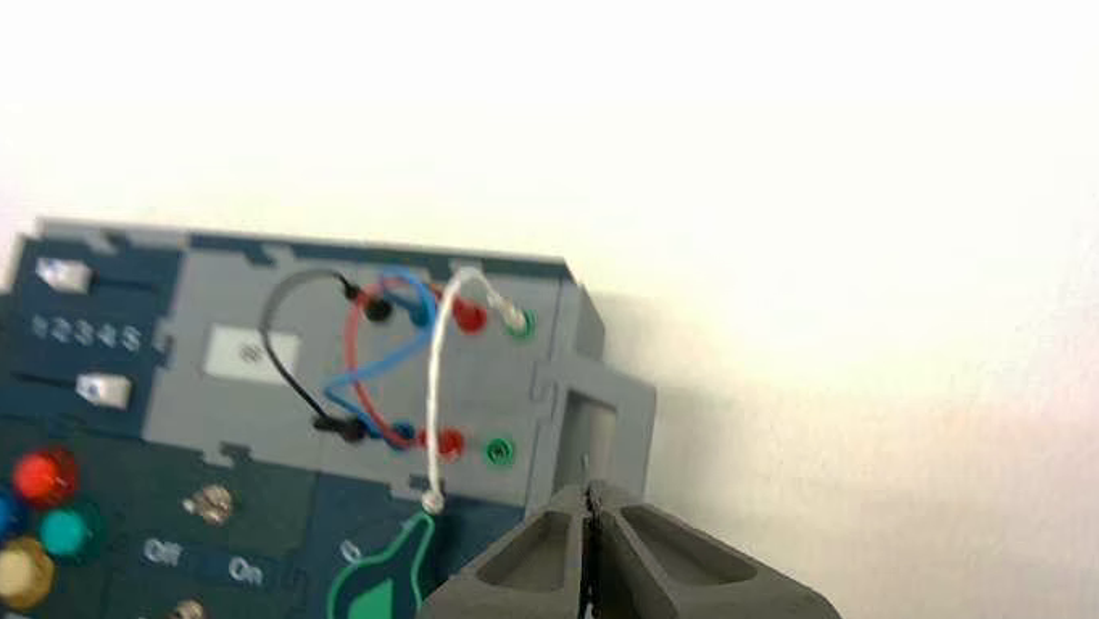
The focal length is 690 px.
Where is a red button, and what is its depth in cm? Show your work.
Position in the image: (45, 468)
Edges: (13, 477), (76, 477)
Span in pixels = 76 − 13 = 63 px
Physical span ≈ 3.0 cm
Distance from the camera = focal length × physical span ÷ span in pixels = 690 × 3.0 ÷ 63 = 32.9 cm
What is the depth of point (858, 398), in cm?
35.2
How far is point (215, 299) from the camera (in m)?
0.345
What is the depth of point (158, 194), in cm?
47.0
